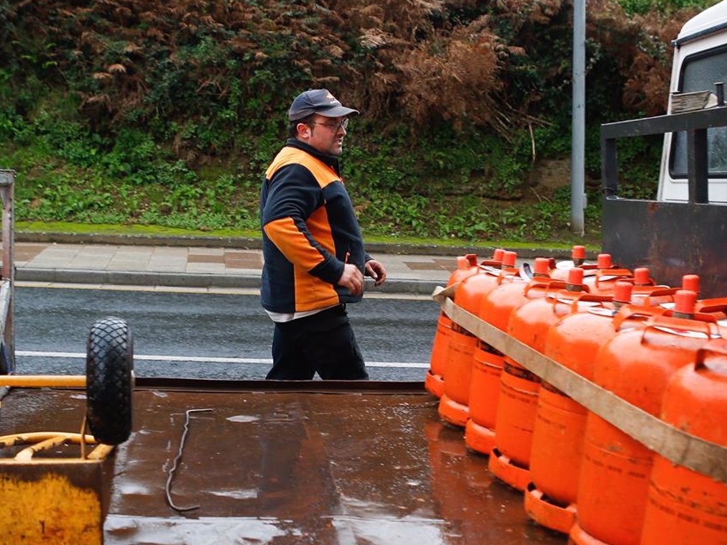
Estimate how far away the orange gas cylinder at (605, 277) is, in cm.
411.3
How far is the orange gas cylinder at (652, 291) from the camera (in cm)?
368.8
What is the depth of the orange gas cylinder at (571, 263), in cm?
461.3
